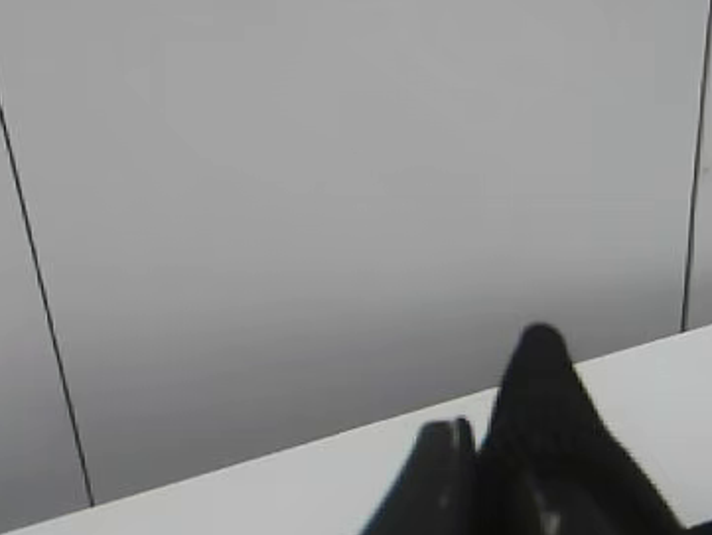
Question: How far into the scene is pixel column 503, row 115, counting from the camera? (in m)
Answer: 0.507 m.

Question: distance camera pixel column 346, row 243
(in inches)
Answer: 20.6 in.

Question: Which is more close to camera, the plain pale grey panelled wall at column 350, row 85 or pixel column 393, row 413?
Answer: The plain pale grey panelled wall at column 350, row 85.

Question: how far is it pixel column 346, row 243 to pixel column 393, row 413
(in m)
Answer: 0.121 m.

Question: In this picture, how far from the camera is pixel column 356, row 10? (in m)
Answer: 0.462 m.

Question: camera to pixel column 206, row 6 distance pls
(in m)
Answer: 0.446 m.

